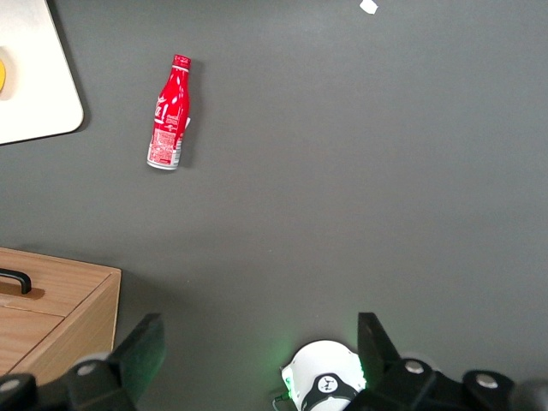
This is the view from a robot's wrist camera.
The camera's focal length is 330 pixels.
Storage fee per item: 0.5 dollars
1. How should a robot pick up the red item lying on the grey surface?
Grip gently around its middle
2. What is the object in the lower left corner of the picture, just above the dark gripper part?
It is a wooden box or drawer unit with a black handle.
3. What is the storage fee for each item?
0.5 dollars
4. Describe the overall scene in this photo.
A grey surface is seen from above, with a red and white bottle lying on it and a white panel at the upper left. A wooden piece with a black handle sits at the lower left, and a white device with a greenish glow is at the bottom. Dark gripper parts show along the bottom edge.
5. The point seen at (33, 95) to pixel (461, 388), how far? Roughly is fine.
0.72 m
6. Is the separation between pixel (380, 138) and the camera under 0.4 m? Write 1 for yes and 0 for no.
0
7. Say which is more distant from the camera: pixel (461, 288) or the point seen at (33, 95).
Pixel (461, 288)
